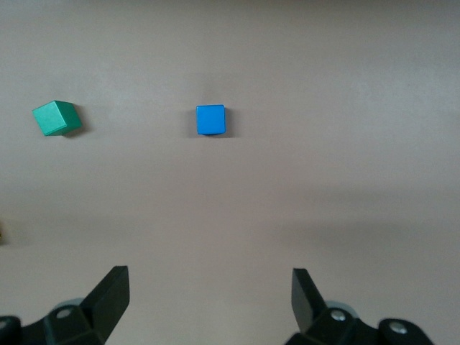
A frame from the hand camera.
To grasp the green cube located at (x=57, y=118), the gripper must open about seven centimetres.
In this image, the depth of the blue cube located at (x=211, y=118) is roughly forty-seven centimetres.
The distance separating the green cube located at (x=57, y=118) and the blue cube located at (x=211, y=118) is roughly twenty-eight centimetres.
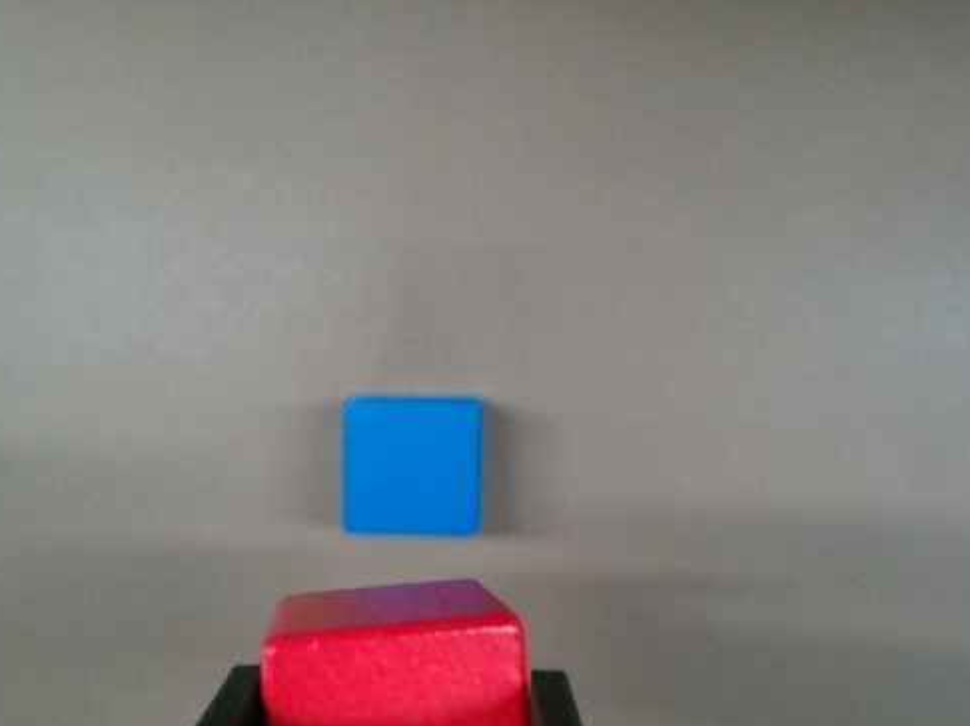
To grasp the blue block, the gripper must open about five centimetres.
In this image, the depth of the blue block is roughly twenty-six centimetres.
